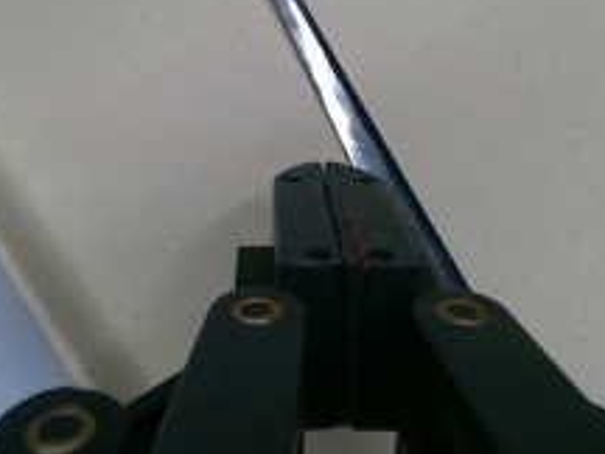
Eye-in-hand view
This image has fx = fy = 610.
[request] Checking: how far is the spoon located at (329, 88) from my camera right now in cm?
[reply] ~12.6 centimetres
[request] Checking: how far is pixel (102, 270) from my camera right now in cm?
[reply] ~11.2 centimetres
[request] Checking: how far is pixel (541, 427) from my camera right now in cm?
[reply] ~5.6 centimetres
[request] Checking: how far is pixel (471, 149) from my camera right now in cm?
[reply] ~12.4 centimetres
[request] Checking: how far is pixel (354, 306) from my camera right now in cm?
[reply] ~7.8 centimetres
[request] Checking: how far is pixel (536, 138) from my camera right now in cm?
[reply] ~12.5 centimetres
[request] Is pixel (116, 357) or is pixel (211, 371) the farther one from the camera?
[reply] Pixel (116, 357)
